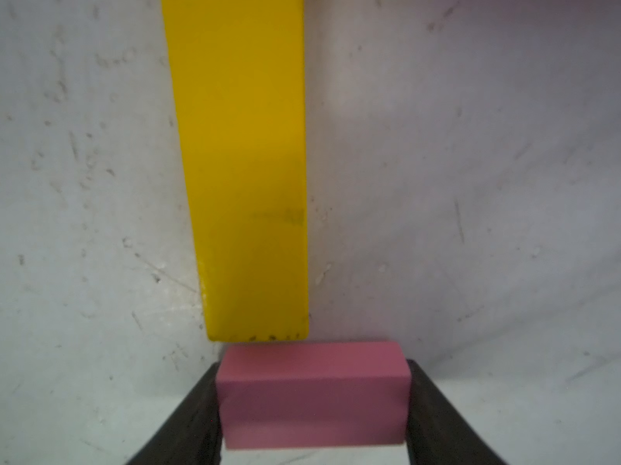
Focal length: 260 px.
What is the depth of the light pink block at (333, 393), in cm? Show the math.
Real size ≈ 6.0 cm
Endpoints: (218, 397), (409, 392)
Apparent size = sqrt((409 - 218)^2 + (397 - 392)^2) = 191 px
Distance from the camera = focal length * real size / apparent size = 260 * 6.0 / 191 = 8.2 cm
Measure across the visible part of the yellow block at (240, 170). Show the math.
Real size ≈ 3.0 cm
Endpoints: (184, 171), (305, 169)
Apparent size = sqrt((305 - 184)^2 + (171 - 169)^2) = 121 px
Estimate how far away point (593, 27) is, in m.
0.07
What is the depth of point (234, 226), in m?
0.07
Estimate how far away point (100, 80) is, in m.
0.07
